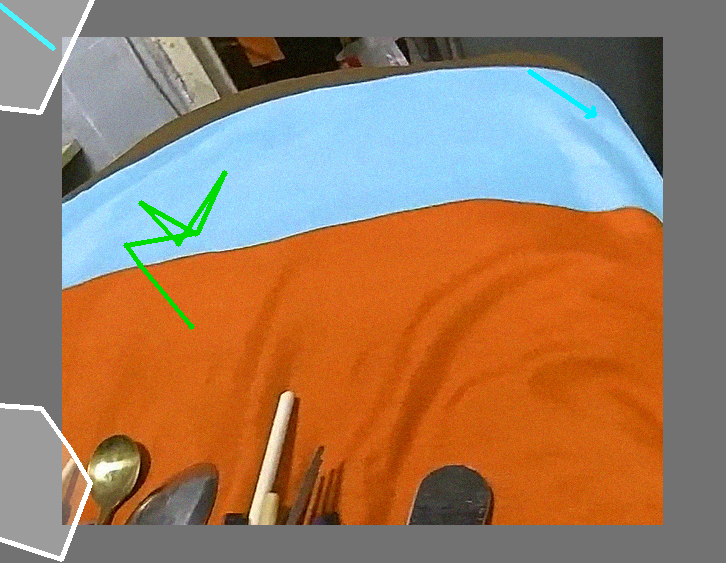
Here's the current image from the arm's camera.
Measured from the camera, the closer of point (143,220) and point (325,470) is point (325,470).
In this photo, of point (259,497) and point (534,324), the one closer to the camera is point (259,497).
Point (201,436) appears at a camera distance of 0.165 metres.
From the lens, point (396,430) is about 0.149 metres away.
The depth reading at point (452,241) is 0.200 metres.
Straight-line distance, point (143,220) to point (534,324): 0.237 metres.
